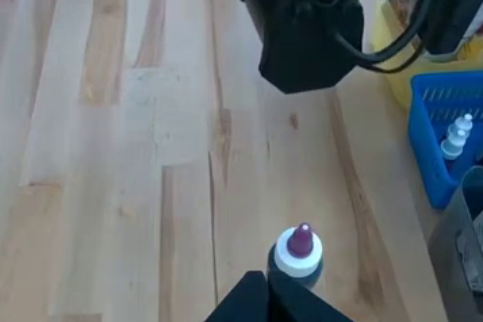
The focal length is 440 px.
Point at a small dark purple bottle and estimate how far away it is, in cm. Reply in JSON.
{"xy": [295, 257], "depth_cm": 25.5}
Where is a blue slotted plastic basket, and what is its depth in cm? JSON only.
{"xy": [479, 94], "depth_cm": 38.9}
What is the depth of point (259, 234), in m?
0.37
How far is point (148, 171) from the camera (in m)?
0.40
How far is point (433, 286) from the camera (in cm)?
34.5
